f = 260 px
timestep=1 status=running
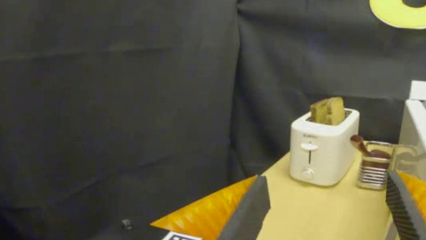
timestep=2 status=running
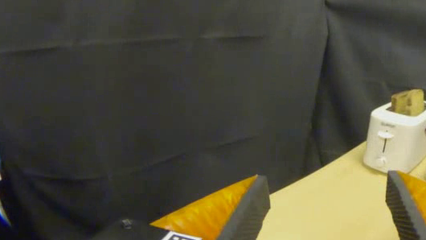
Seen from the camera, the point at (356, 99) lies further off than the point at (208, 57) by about 177 mm.
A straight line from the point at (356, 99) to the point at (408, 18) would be 424 mm long.
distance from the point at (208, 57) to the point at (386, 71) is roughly 656 mm
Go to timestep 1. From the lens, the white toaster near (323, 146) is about 536 mm away.
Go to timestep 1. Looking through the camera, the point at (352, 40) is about 759 mm away.
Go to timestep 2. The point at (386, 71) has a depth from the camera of 772 mm.
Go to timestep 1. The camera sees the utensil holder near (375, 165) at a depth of 514 mm.
